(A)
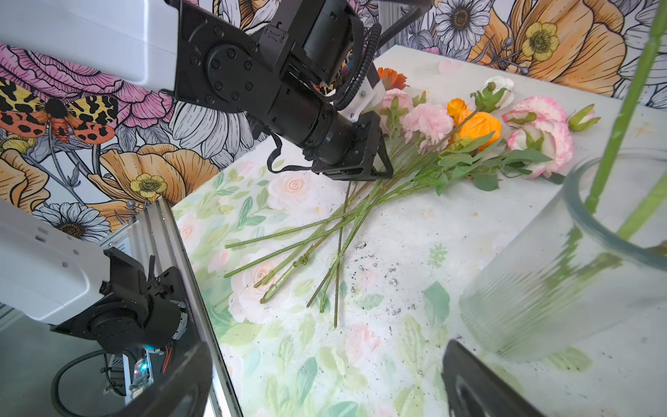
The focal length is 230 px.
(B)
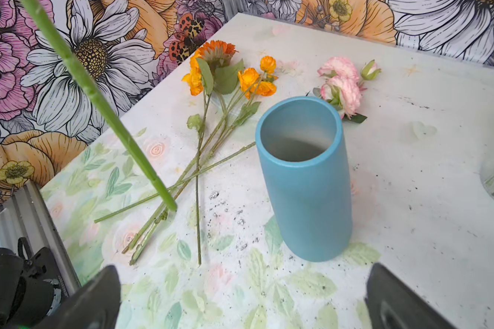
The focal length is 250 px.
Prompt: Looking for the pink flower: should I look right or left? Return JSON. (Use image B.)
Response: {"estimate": "right"}

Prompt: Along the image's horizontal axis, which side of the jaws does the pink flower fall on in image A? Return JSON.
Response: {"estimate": "right"}

